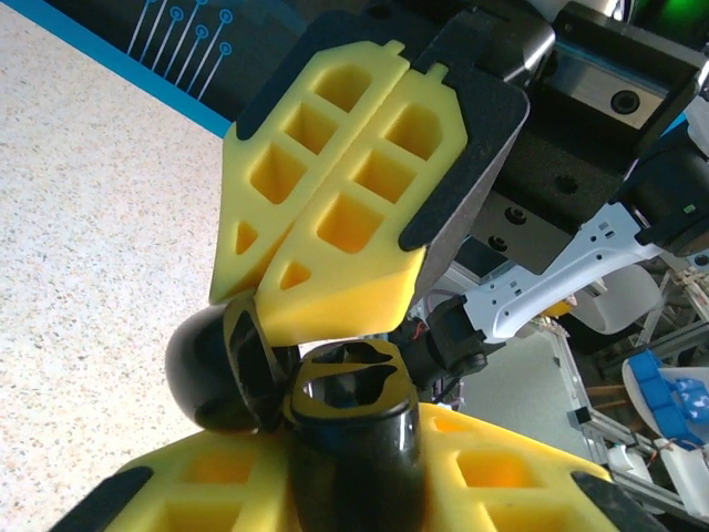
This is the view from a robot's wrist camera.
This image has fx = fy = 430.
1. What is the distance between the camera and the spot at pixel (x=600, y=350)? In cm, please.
Maybe 333 cm.
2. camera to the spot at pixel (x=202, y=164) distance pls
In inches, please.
Looks like 23 in.
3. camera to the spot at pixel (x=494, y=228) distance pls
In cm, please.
Close to 14 cm.
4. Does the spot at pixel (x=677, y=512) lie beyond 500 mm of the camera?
Yes
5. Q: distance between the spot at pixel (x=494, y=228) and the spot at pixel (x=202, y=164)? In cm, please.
Around 53 cm, point to point.
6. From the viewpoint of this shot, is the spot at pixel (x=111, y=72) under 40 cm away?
No
